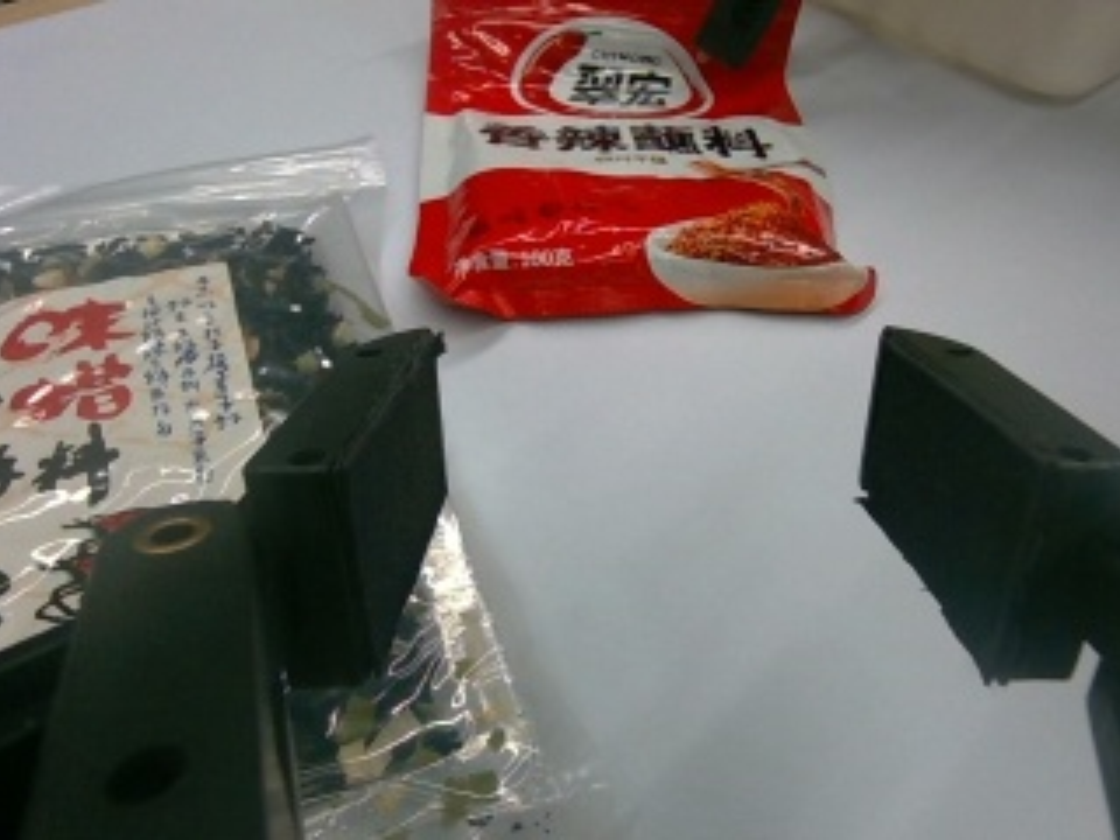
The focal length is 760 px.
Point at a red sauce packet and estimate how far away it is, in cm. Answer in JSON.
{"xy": [621, 183], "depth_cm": 25.7}
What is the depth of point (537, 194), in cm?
24.7
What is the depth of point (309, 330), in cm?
21.1
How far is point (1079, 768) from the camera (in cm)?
16.4
